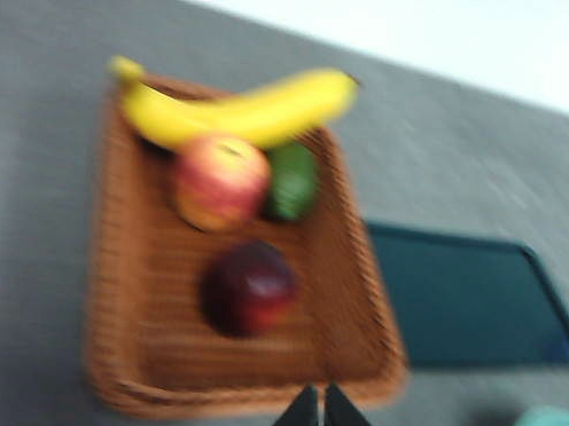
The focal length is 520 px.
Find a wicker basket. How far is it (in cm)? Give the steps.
Location: (158, 363)
Edge pixels: (93, 252), (378, 275)
Size in pixels = sqrt((378 - 93)^2 + (275 - 252)^2) = 286 px
Physical size ≈ 19.5 cm
Distance = focal length * physical size / size in pixels = 520 * 19.5 / 286 = 35.5 cm
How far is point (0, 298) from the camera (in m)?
0.328
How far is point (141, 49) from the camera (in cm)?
54.1
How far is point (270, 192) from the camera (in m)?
0.420
